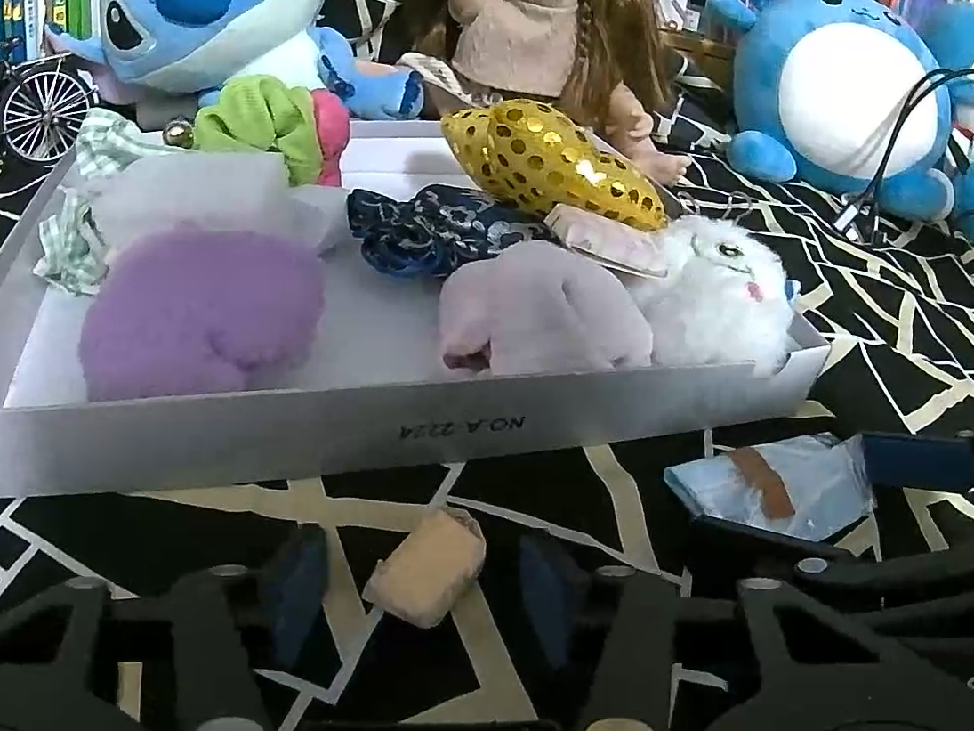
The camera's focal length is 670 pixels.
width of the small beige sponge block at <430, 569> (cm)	2.0
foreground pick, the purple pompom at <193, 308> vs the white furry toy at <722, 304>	purple pompom
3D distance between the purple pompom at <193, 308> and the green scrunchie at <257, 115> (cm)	12.2
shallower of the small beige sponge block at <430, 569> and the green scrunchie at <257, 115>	small beige sponge block
